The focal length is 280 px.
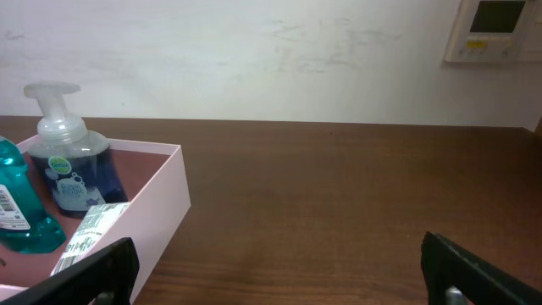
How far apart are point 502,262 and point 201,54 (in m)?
0.571

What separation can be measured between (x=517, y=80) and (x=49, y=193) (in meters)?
0.850

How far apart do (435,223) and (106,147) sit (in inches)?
16.39

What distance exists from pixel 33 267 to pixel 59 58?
476 millimetres

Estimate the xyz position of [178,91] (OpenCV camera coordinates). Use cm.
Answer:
(-19.8, -13.3, 60.3)

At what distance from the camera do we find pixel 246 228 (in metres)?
0.335

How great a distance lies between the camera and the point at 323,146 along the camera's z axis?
526mm

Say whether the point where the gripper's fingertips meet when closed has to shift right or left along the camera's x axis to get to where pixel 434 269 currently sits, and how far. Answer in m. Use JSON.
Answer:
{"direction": "right", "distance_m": 0.048}

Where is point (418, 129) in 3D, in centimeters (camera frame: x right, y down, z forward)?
(33.0, -4.9, 60.1)

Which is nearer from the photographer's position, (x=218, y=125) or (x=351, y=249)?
(x=351, y=249)

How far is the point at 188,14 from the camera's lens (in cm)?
52.5

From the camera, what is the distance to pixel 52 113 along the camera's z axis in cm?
28.6

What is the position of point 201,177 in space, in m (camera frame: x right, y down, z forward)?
(-0.105, 0.040, 0.428)

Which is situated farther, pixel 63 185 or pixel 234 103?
pixel 234 103

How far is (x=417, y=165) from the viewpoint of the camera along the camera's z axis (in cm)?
47.0

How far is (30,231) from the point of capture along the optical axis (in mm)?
281

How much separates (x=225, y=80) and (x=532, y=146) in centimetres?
63.0

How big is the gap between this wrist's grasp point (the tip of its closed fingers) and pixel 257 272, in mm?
208

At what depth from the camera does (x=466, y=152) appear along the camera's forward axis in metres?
0.512

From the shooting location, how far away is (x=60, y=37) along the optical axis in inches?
21.87

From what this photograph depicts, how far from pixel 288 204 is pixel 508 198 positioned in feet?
1.055

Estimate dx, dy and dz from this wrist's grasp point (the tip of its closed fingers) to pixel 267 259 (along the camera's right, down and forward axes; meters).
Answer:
(-0.001, 0.082, 0.201)

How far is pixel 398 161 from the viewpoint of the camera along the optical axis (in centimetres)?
48.0

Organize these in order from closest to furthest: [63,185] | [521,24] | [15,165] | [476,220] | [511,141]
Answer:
[15,165]
[63,185]
[476,220]
[521,24]
[511,141]

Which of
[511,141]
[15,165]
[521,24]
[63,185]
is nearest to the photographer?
[15,165]

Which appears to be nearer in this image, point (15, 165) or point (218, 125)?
point (15, 165)

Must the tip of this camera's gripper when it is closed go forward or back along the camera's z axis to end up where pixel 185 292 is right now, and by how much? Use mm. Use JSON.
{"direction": "forward", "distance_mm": 166}
